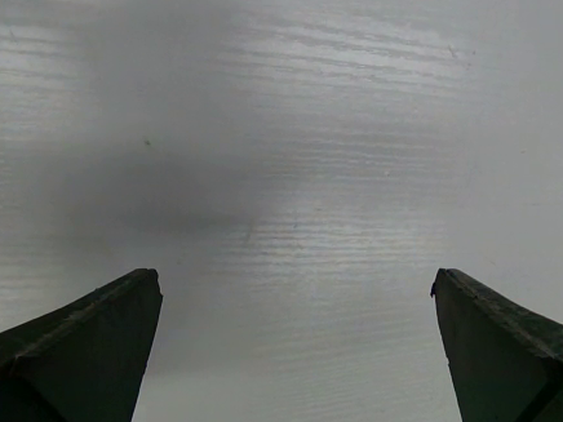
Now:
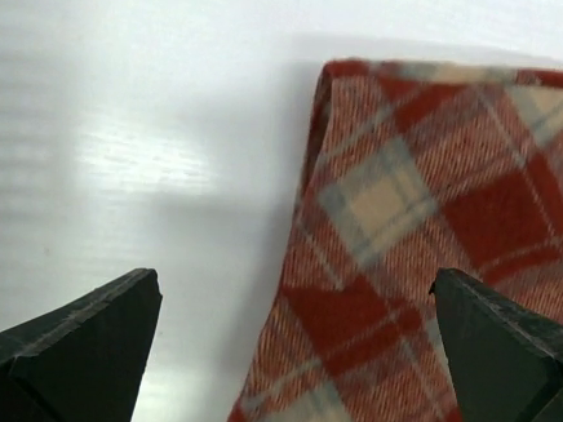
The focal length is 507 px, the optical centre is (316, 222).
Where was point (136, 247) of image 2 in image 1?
out of view
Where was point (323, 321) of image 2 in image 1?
out of view
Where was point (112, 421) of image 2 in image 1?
on the gripper
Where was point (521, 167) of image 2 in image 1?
out of view
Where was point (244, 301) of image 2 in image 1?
out of view
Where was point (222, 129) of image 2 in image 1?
out of view
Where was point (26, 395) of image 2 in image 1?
on the gripper
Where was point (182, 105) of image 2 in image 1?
out of view
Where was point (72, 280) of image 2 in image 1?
out of view
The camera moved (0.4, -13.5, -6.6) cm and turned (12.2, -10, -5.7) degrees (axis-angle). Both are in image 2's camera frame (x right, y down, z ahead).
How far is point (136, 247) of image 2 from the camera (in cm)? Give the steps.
Match in image 1: out of view, so can't triangulate
Depth ≈ 21.6 cm
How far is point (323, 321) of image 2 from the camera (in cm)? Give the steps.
Match in image 1: out of view, so can't triangulate
Depth ≈ 22.0 cm
